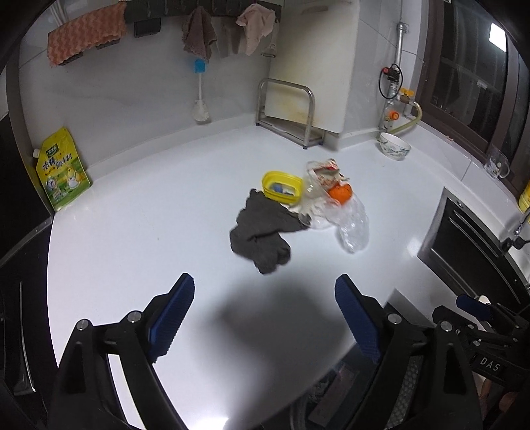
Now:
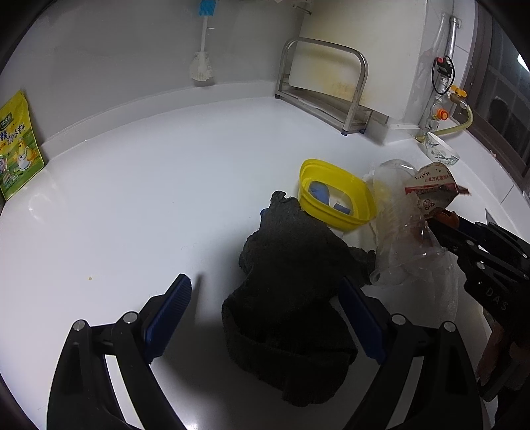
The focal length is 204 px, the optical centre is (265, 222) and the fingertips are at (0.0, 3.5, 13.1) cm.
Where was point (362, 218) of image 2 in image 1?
[298, 196]
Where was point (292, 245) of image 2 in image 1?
[260, 211]
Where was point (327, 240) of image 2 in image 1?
[278, 208]
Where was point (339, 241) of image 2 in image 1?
[285, 208]
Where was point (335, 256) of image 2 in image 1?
[279, 213]
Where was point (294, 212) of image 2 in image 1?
[261, 197]
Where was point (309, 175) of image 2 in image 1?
[271, 179]
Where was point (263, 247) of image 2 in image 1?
[246, 213]
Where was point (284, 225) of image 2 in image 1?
[256, 203]
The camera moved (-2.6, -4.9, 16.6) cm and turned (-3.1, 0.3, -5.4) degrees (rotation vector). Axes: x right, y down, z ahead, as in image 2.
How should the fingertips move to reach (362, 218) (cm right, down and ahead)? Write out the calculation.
In image 1: (298, 196)
Lens distortion: too large to triangulate
Estimated depth: about 16.2 cm
Right of the camera: about 8.4 cm
Down from the camera: about -0.4 cm
From the fingertips = (right, down, depth) - fingertips = (8.4, -0.4, 16.2) - (0.0, 3.5, 13.1) = (8.4, -3.9, 3.1) cm
Between the fingers? no
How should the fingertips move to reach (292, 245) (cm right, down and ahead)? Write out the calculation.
In image 1: (260, 211)
Lens distortion: small
With the camera's turn undone = (260, 211) rotated by (3.1, -0.3, 5.4) degrees = (260, 199)
Disparity in y = 199 - 245 = -46 px
Pixels from centre = 199 - 222 = -23 px
Depth = (focal length * move down - pixels from centre * move ahead) / disparity = (204 * (-4.9) - (-23) * 16.6) / (-46) = (-999.6 - (-381.8)) / (-46) = -617.8 / (-46) = 13.4 cm
Right of the camera = (x - centre x) * depth / focal length = (292 - 265) * 13.4 / 204 = 1.8 cm
Down from the camera = (y - centre y) * depth / focal length = (245 - 222) * 13.4 / 204 = 1.5 cm
From the fingertips = (right, down, depth) - fingertips = (1.8, 1.5, 13.4) - (0.0, 3.5, 13.1) = (1.8, -2.0, 0.3) cm
Between the fingers? maybe
